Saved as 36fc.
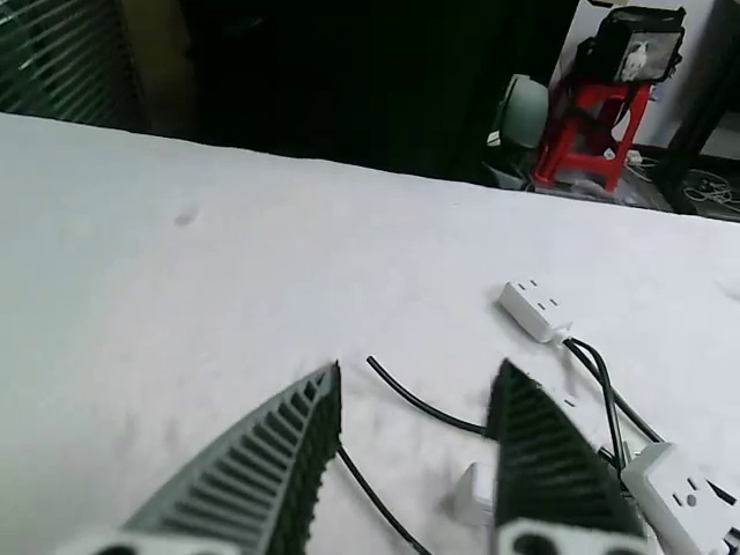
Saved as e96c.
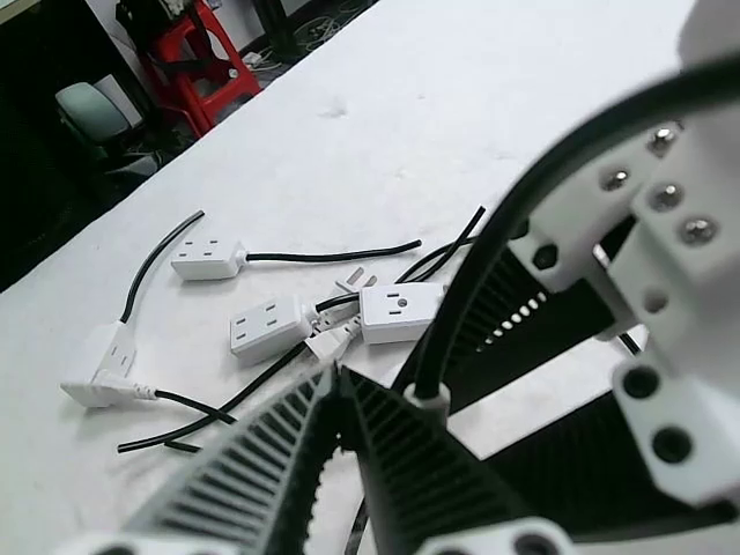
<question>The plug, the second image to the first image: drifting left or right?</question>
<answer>right</answer>
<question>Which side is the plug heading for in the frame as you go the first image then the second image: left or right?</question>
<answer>left</answer>
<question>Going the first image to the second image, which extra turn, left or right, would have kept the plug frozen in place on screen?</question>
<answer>left</answer>
